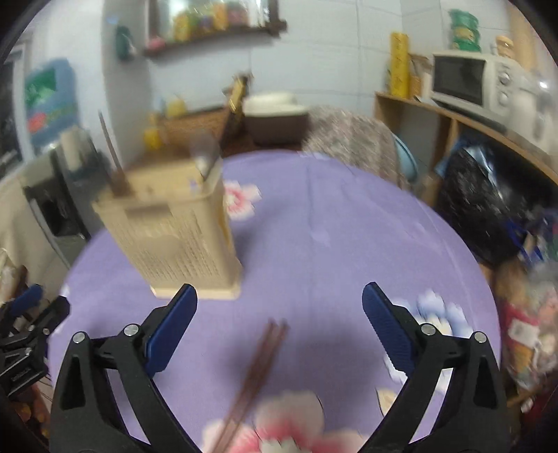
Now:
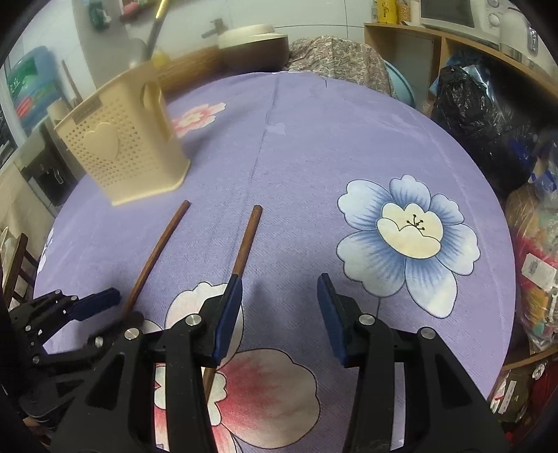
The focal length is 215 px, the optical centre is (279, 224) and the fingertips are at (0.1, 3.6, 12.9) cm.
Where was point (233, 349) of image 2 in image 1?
[318, 433]
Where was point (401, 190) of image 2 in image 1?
[425, 304]
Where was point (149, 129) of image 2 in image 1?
[218, 241]
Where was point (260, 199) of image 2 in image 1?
[323, 321]
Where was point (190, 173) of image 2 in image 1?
[245, 281]
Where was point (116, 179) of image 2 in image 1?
[164, 272]
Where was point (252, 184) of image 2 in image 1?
[313, 306]
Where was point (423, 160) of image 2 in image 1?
[439, 272]
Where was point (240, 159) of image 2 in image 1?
[294, 272]
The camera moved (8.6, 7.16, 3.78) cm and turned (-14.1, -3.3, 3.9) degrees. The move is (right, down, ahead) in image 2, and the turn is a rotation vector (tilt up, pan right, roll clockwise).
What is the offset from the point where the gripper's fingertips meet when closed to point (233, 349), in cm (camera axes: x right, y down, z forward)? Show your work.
Match in image 1: (318, 433)
Lens distortion: too large to triangulate
Estimated depth ≈ 12.4 cm
Right of the camera ≈ -3.0 cm
Down from the camera ≈ 8.3 cm
From the fingertips = (right, down, depth) − fingertips = (-3.0, 8.3, 12.4) − (0.1, 3.6, 12.9) = (-3.1, 4.7, -0.5) cm
Is that point where the fingertips would close? no
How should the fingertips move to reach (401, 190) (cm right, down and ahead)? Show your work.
Match in image 1: (425, 304)
Lens distortion: too large to triangulate
Estimated depth ≈ 18.5 cm
Right of the camera ≈ 12.1 cm
Down from the camera ≈ -3.4 cm
From the fingertips = (right, down, depth) − fingertips = (12.1, -3.4, 18.5) − (0.1, 3.6, 12.9) = (12.0, -7.0, 5.6) cm
Is that point where the fingertips would close? no
